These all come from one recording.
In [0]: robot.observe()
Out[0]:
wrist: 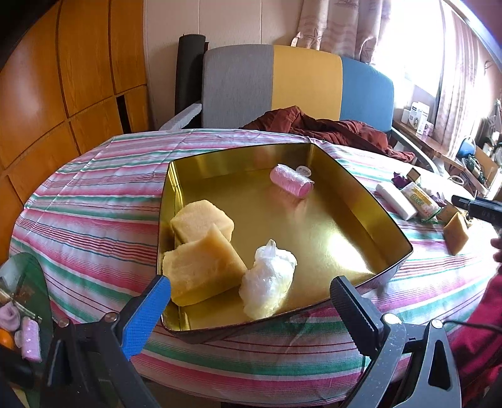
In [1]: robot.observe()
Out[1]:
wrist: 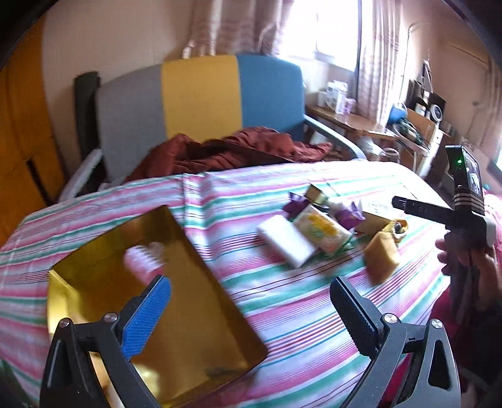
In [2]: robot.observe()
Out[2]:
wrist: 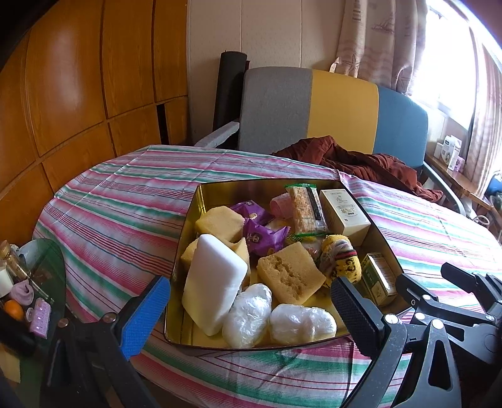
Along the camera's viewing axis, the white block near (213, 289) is 0.16 m out.
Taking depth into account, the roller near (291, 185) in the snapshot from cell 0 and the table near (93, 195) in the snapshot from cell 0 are 0.41 m apart.
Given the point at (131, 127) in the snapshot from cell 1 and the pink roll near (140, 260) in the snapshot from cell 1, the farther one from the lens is the point at (131, 127) in the snapshot from cell 1.
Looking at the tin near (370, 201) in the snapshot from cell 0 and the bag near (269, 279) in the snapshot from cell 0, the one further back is the tin.
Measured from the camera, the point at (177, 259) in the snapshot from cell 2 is 0.20 m away.
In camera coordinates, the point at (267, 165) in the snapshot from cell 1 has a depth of 0.57 m.
